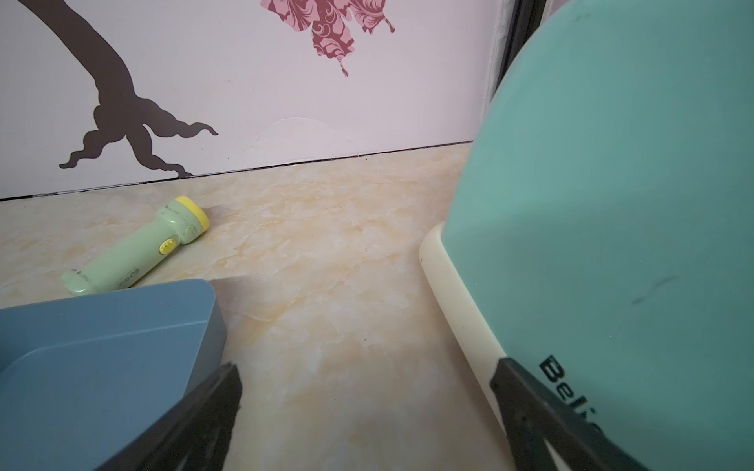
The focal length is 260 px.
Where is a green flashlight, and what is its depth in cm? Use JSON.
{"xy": [134, 252], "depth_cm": 26.6}
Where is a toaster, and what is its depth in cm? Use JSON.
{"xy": [612, 203], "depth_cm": 9.1}
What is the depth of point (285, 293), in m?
0.244
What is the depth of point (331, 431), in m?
0.165
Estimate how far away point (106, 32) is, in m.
0.350
